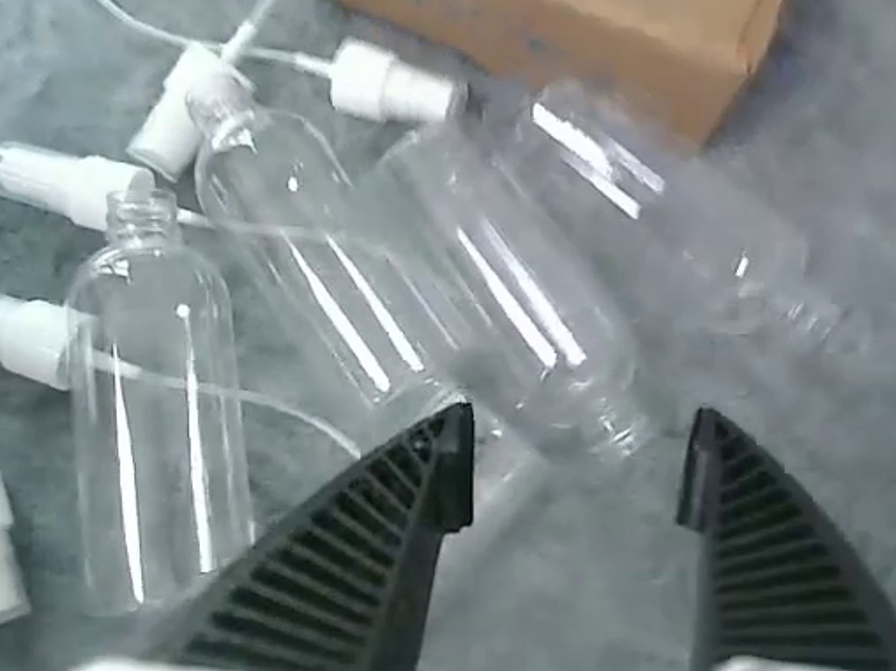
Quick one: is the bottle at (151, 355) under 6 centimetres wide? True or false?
true
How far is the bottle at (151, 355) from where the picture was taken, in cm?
about 25 centimetres
